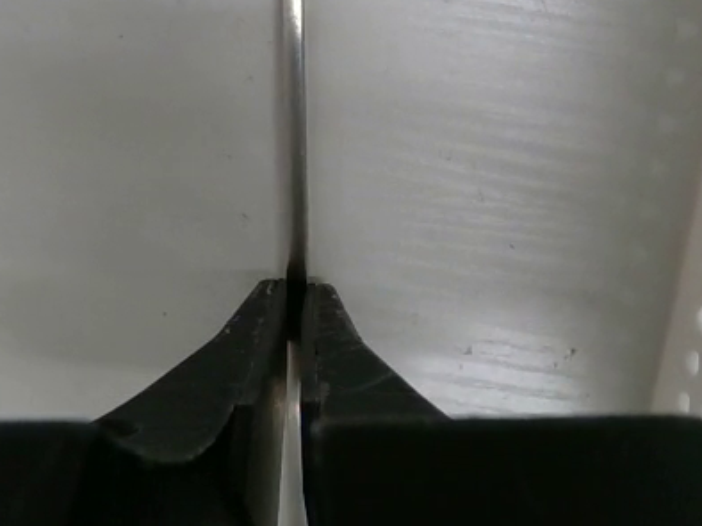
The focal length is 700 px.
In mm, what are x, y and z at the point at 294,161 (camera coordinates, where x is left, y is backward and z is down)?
(12, -143, -21)

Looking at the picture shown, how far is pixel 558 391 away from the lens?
0.16 meters

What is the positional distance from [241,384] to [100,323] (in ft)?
0.26

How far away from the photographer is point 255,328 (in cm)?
11.2

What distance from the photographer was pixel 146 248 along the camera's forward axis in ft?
0.49

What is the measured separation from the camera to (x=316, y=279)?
15.1 centimetres

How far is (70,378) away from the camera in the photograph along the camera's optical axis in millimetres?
160

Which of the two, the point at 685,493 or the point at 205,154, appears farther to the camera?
the point at 205,154

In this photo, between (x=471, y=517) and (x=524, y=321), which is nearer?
(x=471, y=517)

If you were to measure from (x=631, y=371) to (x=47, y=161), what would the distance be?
13.4cm

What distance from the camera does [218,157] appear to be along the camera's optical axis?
14.3 cm

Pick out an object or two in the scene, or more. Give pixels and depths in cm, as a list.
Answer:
- white table [13,52]: 13.7 cm
- thin dark chopstick [293,52]: 13.6 cm

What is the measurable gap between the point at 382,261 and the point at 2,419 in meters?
0.10

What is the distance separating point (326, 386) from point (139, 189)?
7.6 centimetres

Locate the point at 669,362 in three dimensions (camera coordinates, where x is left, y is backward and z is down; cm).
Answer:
(-6.6, -15.0, 2.1)

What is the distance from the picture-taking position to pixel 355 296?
0.15 metres

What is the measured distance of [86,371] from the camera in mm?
159
